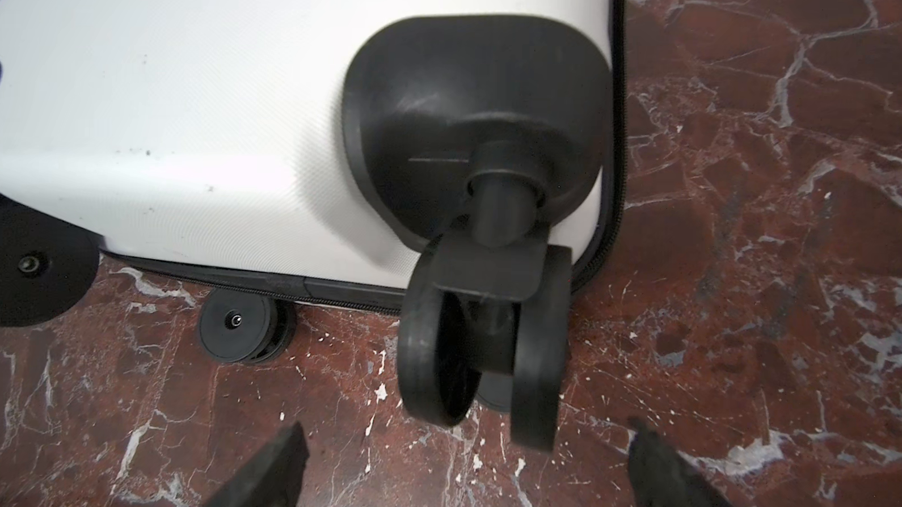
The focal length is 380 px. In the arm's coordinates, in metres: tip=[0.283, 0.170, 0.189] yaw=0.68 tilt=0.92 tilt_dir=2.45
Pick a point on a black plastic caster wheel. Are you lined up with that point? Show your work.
Black plastic caster wheel: pixel (438, 382)
Going straight down, the gripper lands at: (526, 423)
Offset right in the image ≈ -0.005 m
Offset up in the image ≈ 0.013 m
Image right, in the arm's axes = (cos(yaw), sin(yaw)) = (cos(0.68), sin(0.68)) = (0.778, 0.629)
Image up, in the arm's axes = (-sin(yaw), cos(yaw)) = (-0.629, 0.778)
Move = offset right * image right + offset up * image up = -0.005 * (0.778, 0.629) + 0.013 * (-0.629, 0.778) = (-0.012, 0.007) m
Goal = tip + move = (0.283, 0.170) + (-0.012, 0.007) = (0.271, 0.177) m
Distance to move = sqrt((-0.012)^2 + 0.007^2) = 0.014 m
Lined up (within 0.02 m)? 0.014 < 0.02, so yes
